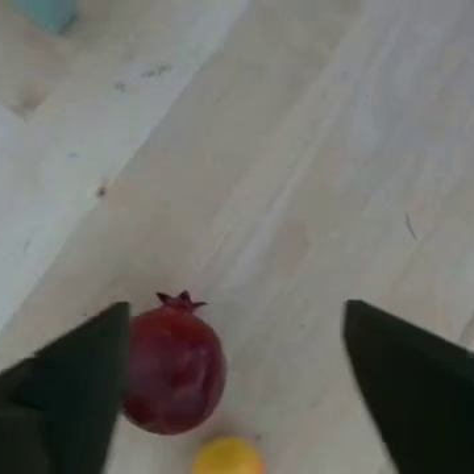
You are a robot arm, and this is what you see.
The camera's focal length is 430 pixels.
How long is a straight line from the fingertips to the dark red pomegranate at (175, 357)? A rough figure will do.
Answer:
0.05m
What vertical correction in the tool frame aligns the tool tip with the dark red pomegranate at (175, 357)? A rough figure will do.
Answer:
0.04m down
